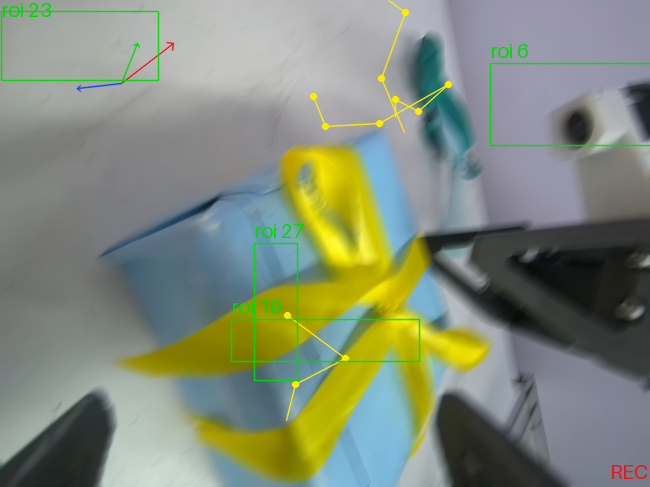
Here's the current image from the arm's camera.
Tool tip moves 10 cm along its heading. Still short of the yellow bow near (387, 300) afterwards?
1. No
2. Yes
1
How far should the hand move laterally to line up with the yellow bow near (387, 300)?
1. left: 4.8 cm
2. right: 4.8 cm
2
